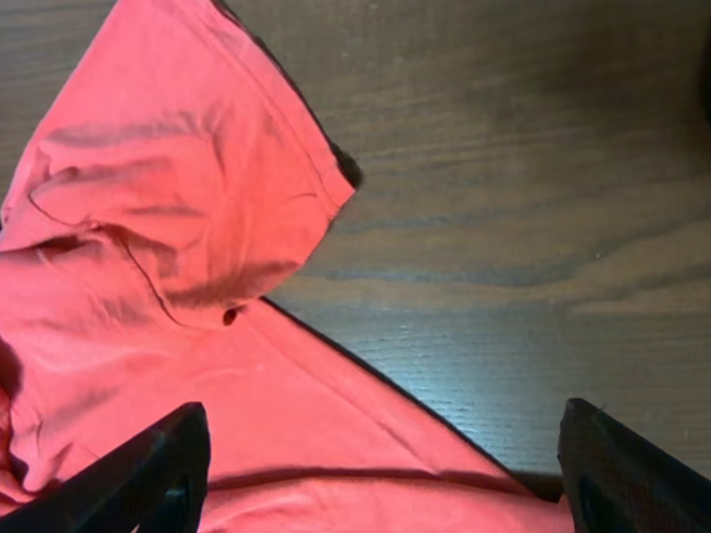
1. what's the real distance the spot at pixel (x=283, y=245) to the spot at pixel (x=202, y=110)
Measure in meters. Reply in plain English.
Looks like 0.093 meters.
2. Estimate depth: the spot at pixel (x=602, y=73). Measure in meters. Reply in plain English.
0.219 meters, roughly.
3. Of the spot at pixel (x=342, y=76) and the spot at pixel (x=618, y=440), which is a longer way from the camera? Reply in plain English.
I think the spot at pixel (x=342, y=76).
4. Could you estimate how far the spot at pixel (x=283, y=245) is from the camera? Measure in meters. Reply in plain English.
Maybe 0.269 meters.
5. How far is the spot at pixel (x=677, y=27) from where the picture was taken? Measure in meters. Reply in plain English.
0.209 meters.
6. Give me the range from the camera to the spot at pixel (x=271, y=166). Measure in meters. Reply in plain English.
The camera is 0.269 meters from the spot at pixel (x=271, y=166).
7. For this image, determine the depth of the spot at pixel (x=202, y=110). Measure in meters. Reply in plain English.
0.281 meters.
